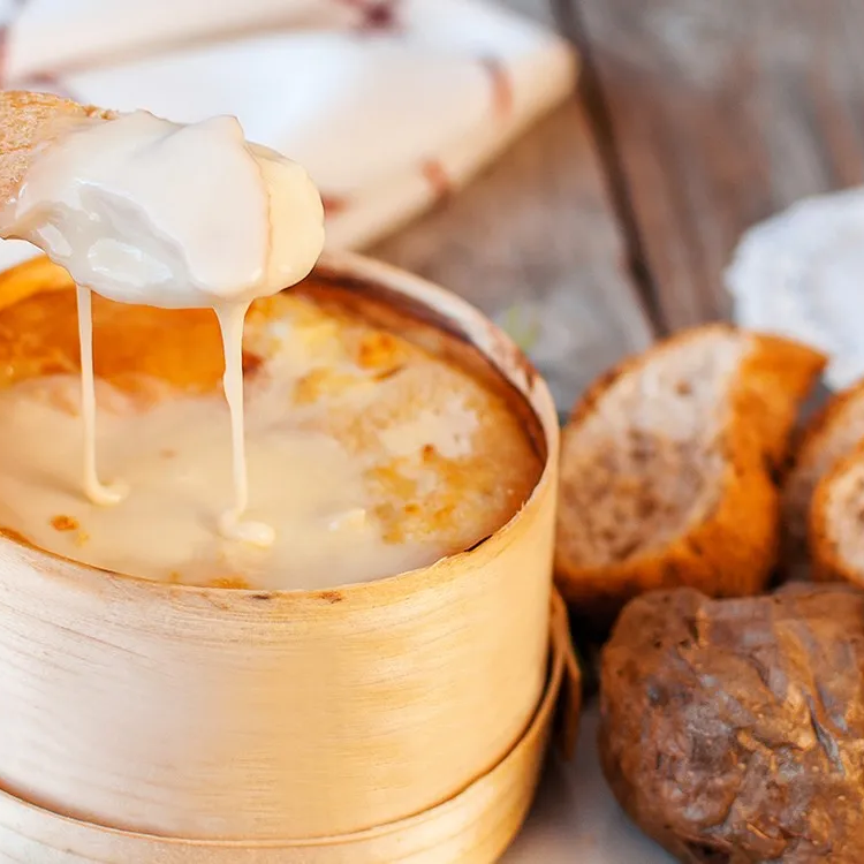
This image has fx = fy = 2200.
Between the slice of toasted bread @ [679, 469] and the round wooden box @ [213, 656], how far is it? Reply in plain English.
Straight-line distance, the round wooden box @ [213, 656] to the slice of toasted bread @ [679, 469]: 14 cm.
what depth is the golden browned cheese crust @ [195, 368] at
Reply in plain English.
By my estimate, the golden browned cheese crust @ [195, 368] is 40 cm from the camera.
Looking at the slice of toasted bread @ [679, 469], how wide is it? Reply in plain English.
To grasp the slice of toasted bread @ [679, 469], the gripper must open about 5 cm.
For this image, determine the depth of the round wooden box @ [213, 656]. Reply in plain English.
Measured from the camera, the round wooden box @ [213, 656] is 34 cm away.
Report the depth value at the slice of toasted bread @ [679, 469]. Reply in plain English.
Seen from the camera, the slice of toasted bread @ [679, 469] lies at a depth of 45 cm.
